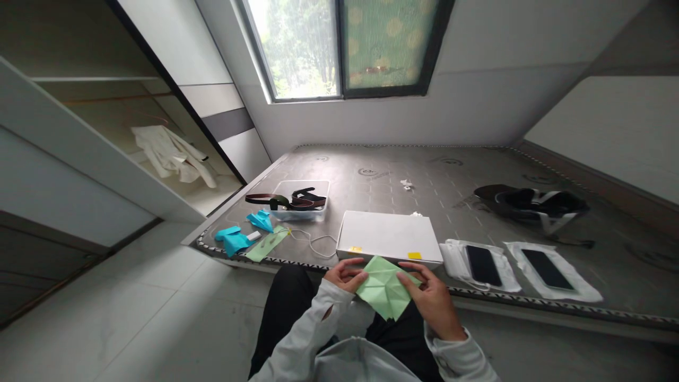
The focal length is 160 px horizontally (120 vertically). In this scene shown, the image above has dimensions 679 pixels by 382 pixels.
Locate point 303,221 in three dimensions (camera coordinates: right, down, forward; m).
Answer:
(-0.163, 0.244, 0.846)

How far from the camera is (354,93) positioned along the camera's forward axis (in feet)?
4.623

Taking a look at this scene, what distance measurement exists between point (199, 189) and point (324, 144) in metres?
1.423

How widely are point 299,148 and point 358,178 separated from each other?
0.926 metres

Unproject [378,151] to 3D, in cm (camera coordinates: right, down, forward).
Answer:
(40.1, -41.8, 151.3)

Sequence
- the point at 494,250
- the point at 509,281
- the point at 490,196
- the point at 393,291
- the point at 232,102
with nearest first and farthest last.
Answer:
the point at 393,291 < the point at 509,281 < the point at 494,250 < the point at 490,196 < the point at 232,102

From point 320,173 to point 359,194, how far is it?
16.82 inches

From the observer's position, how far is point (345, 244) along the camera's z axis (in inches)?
23.73

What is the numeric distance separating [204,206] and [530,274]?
6.679 feet

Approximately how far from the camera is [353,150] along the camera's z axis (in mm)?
1577

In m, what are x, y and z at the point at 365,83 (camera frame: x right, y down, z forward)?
(0.250, -1.104, 1.346)

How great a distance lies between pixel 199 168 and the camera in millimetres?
1352

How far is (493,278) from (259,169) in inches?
78.19

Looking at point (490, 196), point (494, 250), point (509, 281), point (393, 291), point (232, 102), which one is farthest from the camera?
point (232, 102)

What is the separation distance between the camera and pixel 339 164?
53.94 inches

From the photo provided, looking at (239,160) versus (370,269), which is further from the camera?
(239,160)

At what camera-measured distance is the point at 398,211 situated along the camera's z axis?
87.2 centimetres

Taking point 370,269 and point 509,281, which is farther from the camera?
point 509,281

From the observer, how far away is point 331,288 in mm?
309

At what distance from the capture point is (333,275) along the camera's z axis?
339 millimetres

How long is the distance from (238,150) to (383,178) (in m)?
1.323

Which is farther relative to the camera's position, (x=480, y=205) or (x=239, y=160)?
(x=239, y=160)

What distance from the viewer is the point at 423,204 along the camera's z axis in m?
0.898
